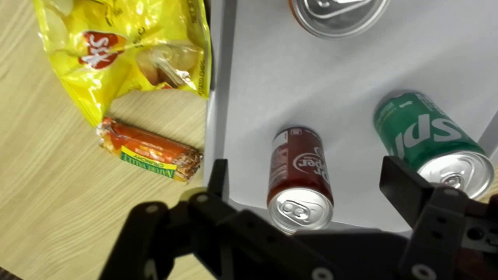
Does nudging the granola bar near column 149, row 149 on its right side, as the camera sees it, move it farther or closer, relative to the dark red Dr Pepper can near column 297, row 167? farther
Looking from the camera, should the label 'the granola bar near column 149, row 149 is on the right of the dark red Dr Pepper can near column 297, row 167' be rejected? yes
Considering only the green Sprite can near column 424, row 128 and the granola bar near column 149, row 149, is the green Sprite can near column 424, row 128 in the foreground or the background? the foreground
